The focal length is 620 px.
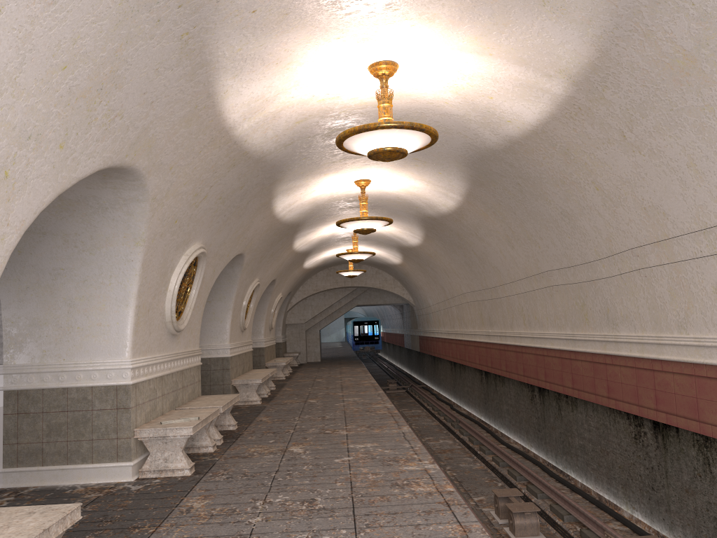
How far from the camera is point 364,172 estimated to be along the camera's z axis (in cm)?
1036

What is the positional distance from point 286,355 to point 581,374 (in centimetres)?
1705

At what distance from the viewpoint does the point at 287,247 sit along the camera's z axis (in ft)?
48.7

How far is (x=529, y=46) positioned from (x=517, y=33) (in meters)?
0.20

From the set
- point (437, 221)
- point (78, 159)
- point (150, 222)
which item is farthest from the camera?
point (437, 221)

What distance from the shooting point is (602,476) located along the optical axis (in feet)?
27.8

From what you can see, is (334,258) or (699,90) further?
(334,258)

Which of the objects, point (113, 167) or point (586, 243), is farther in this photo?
point (586, 243)

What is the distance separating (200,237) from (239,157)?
1.46 m

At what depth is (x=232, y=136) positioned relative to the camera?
253 inches

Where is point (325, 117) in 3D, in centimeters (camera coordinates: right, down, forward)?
(-38, -179, 732)

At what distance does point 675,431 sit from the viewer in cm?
658

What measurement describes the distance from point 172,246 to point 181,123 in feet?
7.15

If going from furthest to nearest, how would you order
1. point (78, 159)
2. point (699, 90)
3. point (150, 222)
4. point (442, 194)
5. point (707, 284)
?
point (442, 194)
point (150, 222)
point (707, 284)
point (699, 90)
point (78, 159)

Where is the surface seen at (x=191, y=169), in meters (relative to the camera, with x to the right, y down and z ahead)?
(-1.69, -1.01, 6.28)

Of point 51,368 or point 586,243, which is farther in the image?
point 586,243

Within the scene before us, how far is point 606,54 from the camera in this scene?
16.1ft

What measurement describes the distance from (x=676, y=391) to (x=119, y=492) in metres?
5.59

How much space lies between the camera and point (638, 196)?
6.17 metres

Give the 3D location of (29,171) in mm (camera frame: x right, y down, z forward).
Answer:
(-2013, -593, 3794)

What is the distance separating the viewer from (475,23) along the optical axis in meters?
5.20

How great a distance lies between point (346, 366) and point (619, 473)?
52.1 ft

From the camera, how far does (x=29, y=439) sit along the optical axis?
20.7 ft
